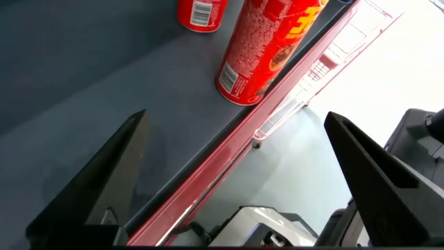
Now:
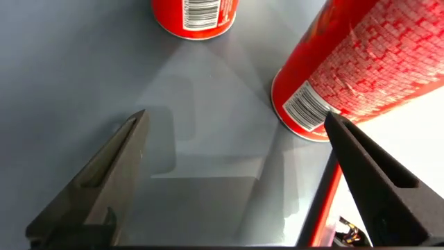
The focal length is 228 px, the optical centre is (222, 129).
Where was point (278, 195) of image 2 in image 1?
[214, 113]
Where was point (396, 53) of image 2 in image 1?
[257, 36]
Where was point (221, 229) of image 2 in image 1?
[180, 118]
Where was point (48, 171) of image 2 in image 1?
[100, 71]
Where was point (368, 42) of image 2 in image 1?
[250, 32]
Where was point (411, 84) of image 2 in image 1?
[265, 51]
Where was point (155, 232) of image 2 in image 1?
[146, 110]
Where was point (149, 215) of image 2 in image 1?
[145, 102]
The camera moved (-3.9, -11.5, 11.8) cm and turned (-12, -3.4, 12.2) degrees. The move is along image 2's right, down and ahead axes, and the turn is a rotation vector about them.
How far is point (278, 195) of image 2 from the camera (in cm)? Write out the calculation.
In image 1: (214, 113)
Lens distortion: small
Without the rotation = (214, 113) rotated by (12, 3.4, -12.2) degrees = (219, 65)
Parallax in y = 65 - 195 = -130 px
Pixels from centre = 65 - 129 = -64 px
Depth = (focal length × move down - pixels from centre × move ahead) / parallax = (228 × (-11.5) - (-64) × 11.8) / (-130) = (-2622 - (-755.2)) / (-130) = -1866.8 / (-130) = 14.4 cm
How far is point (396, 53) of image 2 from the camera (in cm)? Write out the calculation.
In image 1: (257, 36)
Lens distortion: small
Without the rotation = (257, 36) rotated by (12, 3.4, -12.2) degrees = (247, -35)
Parallax in x = 247 - 396 = -149 px
Pixels from centre = 247 - 222 = 25 px
Depth = (focal length × move right - pixels from centre × move ahead) / parallax = (228 × (-3.9) - 25 × 11.8) / (-149) = (-889.2 - 295) / (-149) = -1184.2 / (-149) = 7.9 cm
